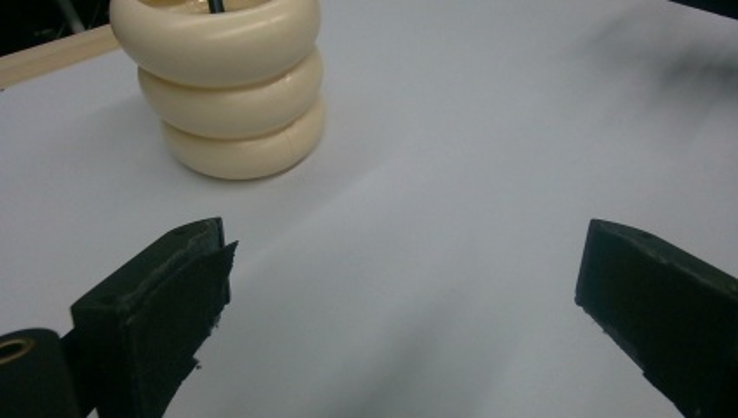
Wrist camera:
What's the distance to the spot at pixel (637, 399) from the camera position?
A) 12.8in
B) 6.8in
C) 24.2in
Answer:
B
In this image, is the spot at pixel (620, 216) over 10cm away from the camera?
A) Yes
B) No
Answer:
A
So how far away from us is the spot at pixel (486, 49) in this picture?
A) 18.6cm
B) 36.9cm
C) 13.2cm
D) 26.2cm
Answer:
B
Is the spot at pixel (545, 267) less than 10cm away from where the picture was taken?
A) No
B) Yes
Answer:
A
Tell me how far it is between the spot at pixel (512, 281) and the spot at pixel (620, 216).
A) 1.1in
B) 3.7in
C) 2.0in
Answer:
B
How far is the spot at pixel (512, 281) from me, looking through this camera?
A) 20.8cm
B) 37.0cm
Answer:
A
